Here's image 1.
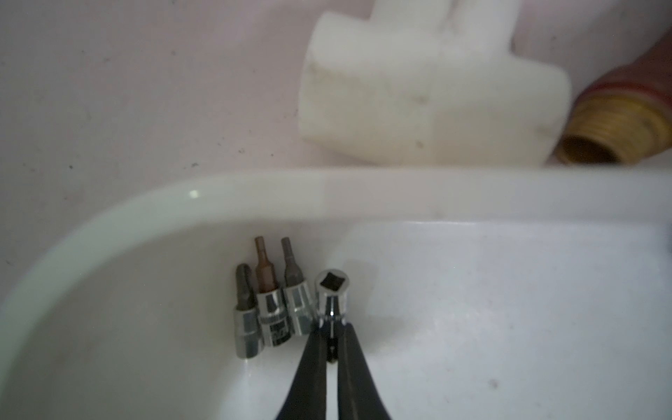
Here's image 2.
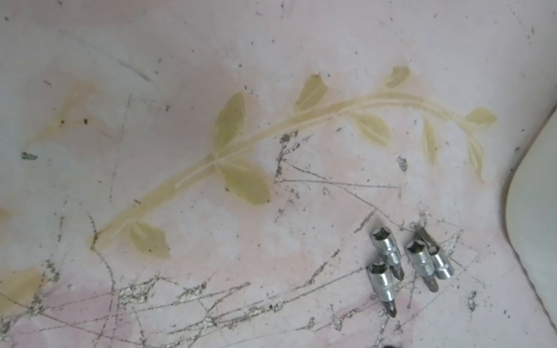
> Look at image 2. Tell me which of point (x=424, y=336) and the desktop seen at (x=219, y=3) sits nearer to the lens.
The desktop seen at (x=219, y=3) is closer.
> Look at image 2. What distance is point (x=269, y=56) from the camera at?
The camera is 0.162 metres from point (x=269, y=56).
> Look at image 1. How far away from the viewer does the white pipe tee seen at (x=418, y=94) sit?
That's 0.054 metres.
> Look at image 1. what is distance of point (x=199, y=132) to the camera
It's roughly 0.093 metres from the lens.
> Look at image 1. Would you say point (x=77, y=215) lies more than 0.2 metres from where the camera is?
No
